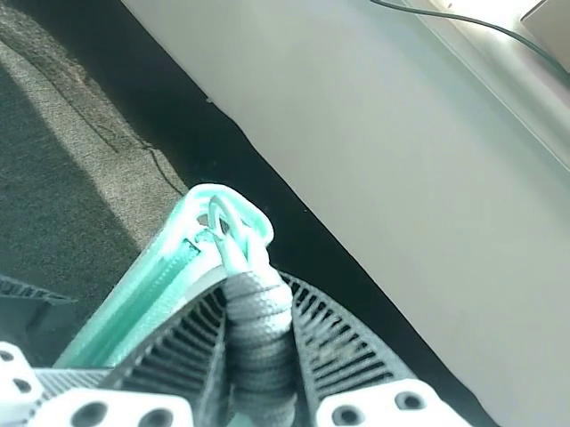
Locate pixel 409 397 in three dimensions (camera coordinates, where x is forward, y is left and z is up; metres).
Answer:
(0.079, -0.022, -0.036)

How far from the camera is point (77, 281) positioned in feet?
1.059

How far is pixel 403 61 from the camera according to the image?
31.6cm

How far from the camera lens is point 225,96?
1.515ft

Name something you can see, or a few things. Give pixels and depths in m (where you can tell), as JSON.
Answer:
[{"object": "white wall", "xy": [402, 177], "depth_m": 0.366}, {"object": "grey zipper cord", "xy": [259, 342]}]

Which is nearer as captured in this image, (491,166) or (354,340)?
(354,340)

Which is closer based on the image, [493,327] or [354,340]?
[354,340]

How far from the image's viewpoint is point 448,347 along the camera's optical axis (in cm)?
42.7

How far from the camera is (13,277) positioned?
0.996 feet

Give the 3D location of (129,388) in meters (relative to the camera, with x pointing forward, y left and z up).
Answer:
(0.080, 0.033, -0.035)

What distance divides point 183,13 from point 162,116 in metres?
0.116

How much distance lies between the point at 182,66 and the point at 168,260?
38.9 cm

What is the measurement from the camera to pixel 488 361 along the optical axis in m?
0.410

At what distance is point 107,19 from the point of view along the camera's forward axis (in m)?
0.468

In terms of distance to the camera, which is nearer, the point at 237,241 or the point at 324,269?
the point at 237,241

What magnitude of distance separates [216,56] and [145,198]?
0.178 m

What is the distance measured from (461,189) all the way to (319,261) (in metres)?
0.168

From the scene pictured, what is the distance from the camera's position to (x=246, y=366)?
10.2 centimetres
